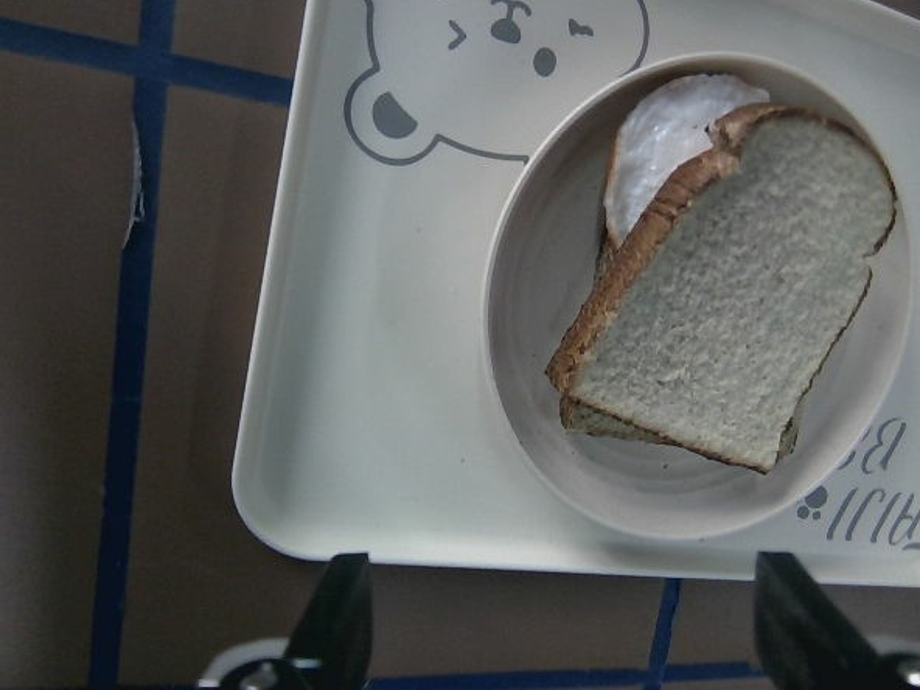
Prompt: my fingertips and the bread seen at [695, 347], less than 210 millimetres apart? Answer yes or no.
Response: yes

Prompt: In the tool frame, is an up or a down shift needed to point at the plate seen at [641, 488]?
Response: down

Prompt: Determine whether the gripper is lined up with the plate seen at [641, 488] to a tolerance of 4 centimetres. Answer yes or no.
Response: no

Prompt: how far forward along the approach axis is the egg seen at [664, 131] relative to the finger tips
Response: around 11.5 centimetres

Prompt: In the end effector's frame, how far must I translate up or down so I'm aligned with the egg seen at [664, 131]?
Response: up by 11.5 centimetres

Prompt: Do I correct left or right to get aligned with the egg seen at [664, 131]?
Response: right

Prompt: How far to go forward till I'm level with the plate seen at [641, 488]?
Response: around 16.0 centimetres

